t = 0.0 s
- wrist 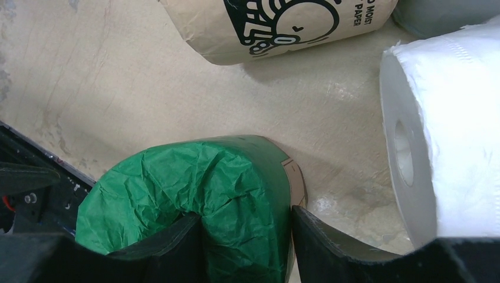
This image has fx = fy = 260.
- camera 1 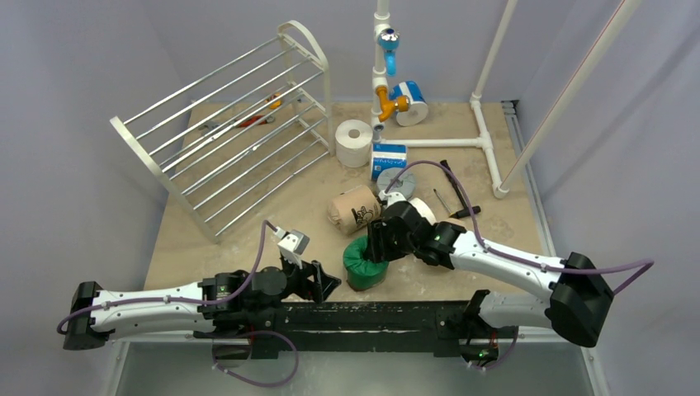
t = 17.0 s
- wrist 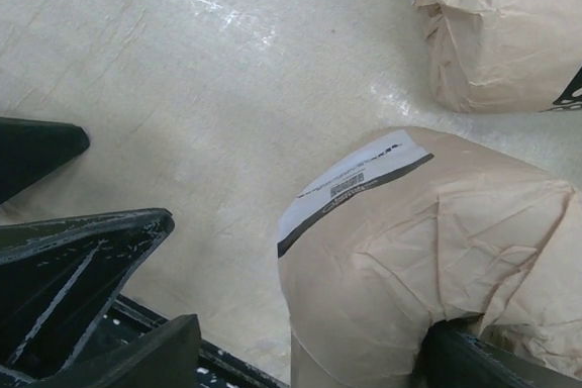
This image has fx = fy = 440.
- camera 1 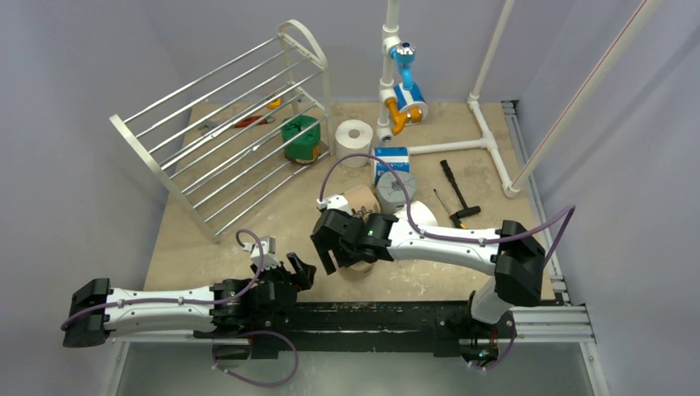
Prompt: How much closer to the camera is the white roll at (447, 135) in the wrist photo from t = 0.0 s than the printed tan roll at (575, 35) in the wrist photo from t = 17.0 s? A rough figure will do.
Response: 4 cm

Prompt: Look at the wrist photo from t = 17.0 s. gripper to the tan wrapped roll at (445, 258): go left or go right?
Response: right

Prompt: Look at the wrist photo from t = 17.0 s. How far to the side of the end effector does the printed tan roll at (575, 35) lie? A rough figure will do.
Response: 8 cm to the right

